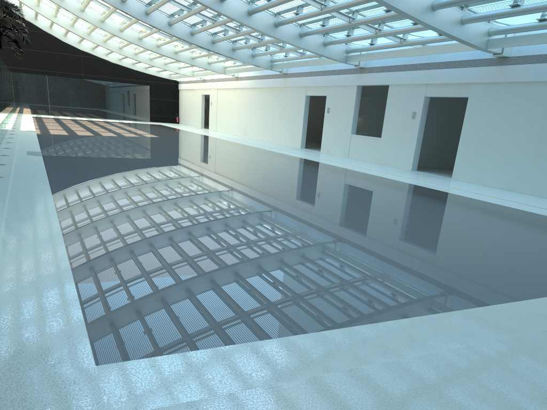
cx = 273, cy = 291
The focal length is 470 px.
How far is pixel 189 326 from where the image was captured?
3.29m

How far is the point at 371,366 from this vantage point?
287cm

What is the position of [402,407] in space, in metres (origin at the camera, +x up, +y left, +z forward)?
(-0.62, -0.69, 2.48)

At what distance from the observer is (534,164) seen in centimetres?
1151

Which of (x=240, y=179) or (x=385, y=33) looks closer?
(x=240, y=179)

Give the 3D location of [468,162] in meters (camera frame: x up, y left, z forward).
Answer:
(3.69, -5.55, 13.24)

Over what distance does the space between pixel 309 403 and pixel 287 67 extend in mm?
20546

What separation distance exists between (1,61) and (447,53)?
1701 cm

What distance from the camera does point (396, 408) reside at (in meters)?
2.46

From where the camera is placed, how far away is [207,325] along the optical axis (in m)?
3.32

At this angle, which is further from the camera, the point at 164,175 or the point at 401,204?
the point at 164,175

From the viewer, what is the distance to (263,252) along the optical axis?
17.0ft

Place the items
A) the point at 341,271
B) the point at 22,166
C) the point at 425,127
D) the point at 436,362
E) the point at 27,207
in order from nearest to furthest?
1. the point at 436,362
2. the point at 341,271
3. the point at 27,207
4. the point at 22,166
5. the point at 425,127

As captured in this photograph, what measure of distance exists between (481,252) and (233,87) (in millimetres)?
25183

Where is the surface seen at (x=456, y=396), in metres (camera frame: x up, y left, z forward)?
(-0.59, -1.03, 2.62)

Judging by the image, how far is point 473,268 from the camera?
17.1 feet

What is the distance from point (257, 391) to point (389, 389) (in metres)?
0.75

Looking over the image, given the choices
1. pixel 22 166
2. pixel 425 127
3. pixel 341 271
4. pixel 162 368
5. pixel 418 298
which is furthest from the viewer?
pixel 425 127

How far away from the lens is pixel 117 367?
106 inches

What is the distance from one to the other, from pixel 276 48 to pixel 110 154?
893cm

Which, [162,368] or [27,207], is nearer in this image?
[162,368]

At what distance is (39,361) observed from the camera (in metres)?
2.68

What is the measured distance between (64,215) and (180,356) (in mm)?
4061
